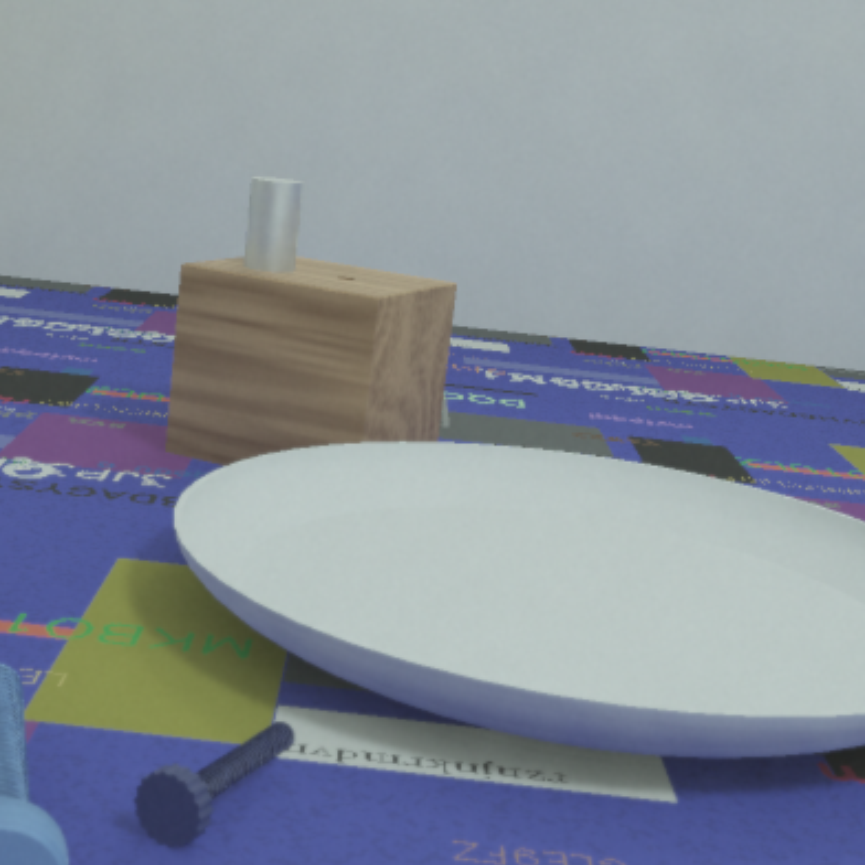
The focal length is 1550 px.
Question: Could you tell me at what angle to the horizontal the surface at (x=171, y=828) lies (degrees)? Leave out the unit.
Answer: 90

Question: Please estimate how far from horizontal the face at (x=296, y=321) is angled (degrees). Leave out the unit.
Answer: 90

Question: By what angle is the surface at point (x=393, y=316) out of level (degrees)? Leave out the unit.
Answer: 90

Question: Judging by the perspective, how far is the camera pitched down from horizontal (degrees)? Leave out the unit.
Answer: 13

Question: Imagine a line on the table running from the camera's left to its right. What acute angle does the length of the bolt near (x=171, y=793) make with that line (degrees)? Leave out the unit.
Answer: 65

